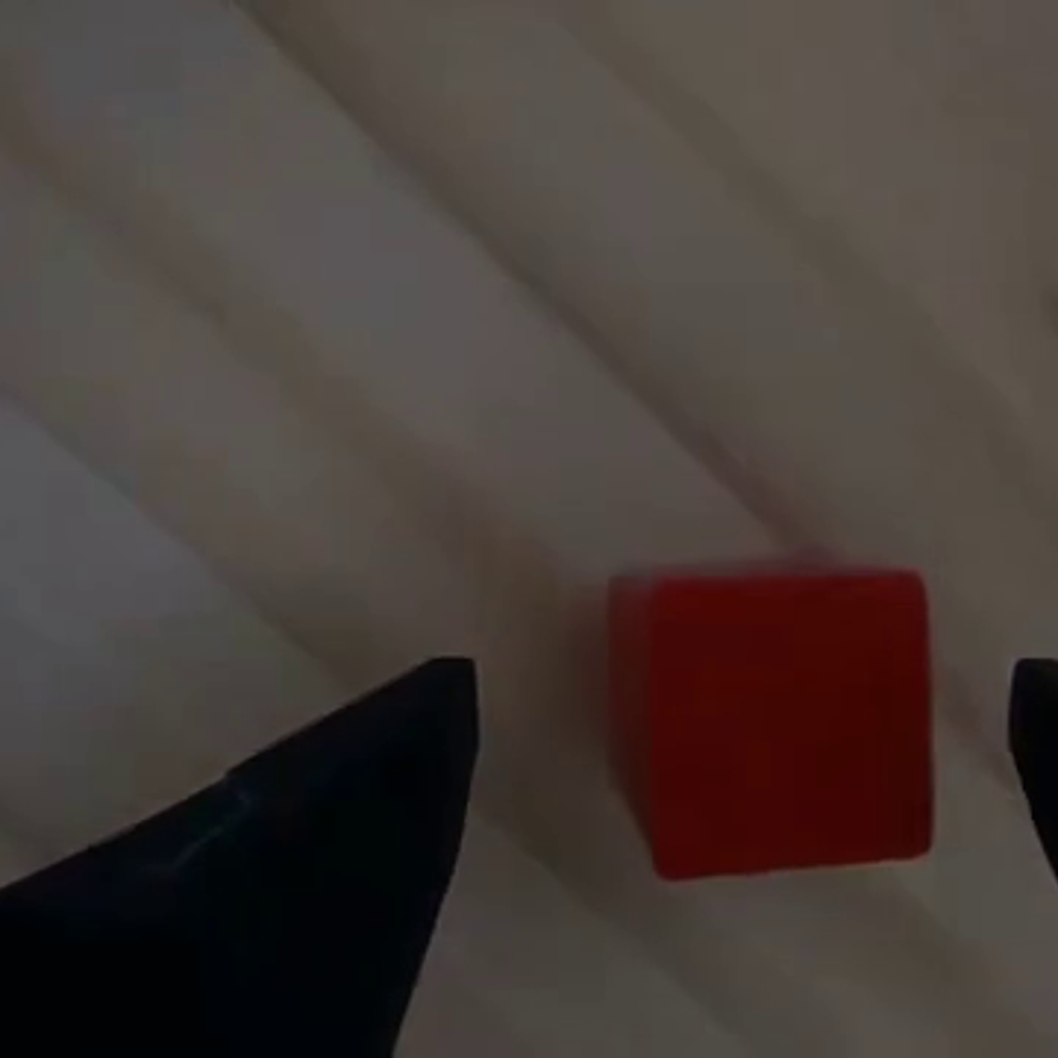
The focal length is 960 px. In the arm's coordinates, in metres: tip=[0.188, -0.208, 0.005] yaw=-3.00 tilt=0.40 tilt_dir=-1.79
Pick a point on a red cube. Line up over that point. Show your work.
Red cube: at (774, 721)
Where the gripper would land: (753, 693)
Offset right in the picture ≈ -0.002 m
Offset up in the picture ≈ 0.000 m
Picture right, in the arm's axes = (cos(yaw), sin(yaw)) = (cos(-3.00), sin(-3.00)) = (-0.990, -0.141)
Picture up, in the arm's axes = (-sin(yaw), cos(yaw)) = (0.141, -0.990)
Move = offset right * picture right + offset up * picture up = -0.002 * (-0.990, -0.141) + 0.000 * (0.141, -0.990) = (0.002, 0.000) m
Target = tip + move = (0.188, -0.208) + (0.002, 0.000) = (0.190, -0.208) m
Distance to move = sqrt(0.002^2 + 0.000^2) = 0.002 m
Lined up before the move (within 0.02 m)? 0.002 < 0.02, so yes
